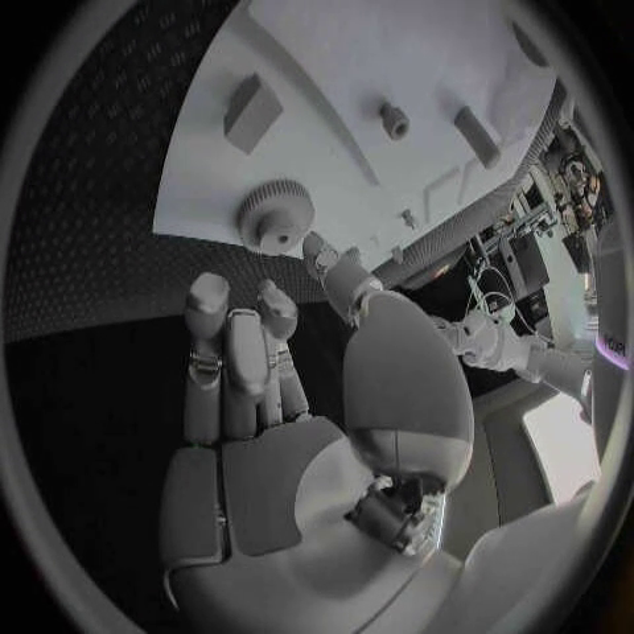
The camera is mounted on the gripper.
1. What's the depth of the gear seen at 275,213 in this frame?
4.6 in
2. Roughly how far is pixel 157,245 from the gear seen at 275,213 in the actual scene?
4.0 in
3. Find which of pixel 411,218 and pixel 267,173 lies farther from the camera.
Pixel 411,218
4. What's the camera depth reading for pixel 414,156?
4.4 in
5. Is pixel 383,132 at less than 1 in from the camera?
No
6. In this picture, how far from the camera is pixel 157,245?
4.3 in
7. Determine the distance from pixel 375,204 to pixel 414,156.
2.5 in
